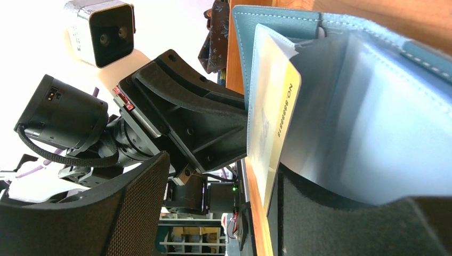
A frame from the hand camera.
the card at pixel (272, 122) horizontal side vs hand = Right.
